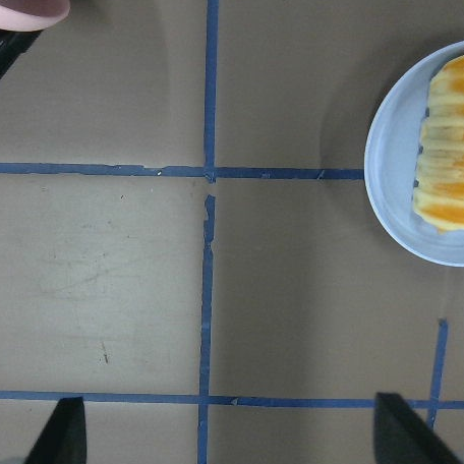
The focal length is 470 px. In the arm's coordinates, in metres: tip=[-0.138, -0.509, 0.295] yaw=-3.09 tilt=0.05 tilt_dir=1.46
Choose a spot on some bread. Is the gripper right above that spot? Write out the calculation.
Bread: pixel (463, 128)
Going straight down, the gripper lands at: (206, 244)
Offset right in the picture ≈ 0.213 m
Offset up in the picture ≈ 0.102 m
Picture right, in the arm's axes = (cos(yaw), sin(yaw)) = (cos(-3.09), sin(-3.09)) = (-0.999, -0.052)
Picture up, in the arm's axes = (-sin(yaw), cos(yaw)) = (0.052, -0.999)
Move = offset right × picture right + offset up × picture up = 0.213 × (-0.999, -0.052) + 0.102 × (0.052, -0.999) = (-0.207, -0.113) m
Target = tip + move = (-0.138, -0.509) + (-0.207, -0.113) = (-0.345, -0.622) m
Distance to move = √((-0.207)² + (-0.113)²) = 0.236 m
Lined up (within 0.02 m)? 0.236 ≥ 0.02, so no
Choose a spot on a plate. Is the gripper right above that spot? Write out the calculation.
Plate: pixel (393, 138)
Going straight down, the gripper lands at: (206, 244)
Offset right in the picture ≈ 0.171 m
Offset up in the picture ≈ 0.096 m
Picture right, in the arm's axes = (cos(yaw), sin(yaw)) = (cos(-3.09), sin(-3.09)) = (-0.999, -0.052)
Picture up, in the arm's axes = (-sin(yaw), cos(yaw)) = (0.052, -0.999)
Move = offset right × picture right + offset up × picture up = 0.171 × (-0.999, -0.052) + 0.096 × (0.052, -0.999) = (-0.166, -0.105) m
Target = tip + move = (-0.138, -0.509) + (-0.166, -0.105) = (-0.304, -0.614) m
Distance to move = √((-0.166)² + (-0.105)²) = 0.196 m
Lined up (within 0.02 m)? 0.196 ≥ 0.02, so no
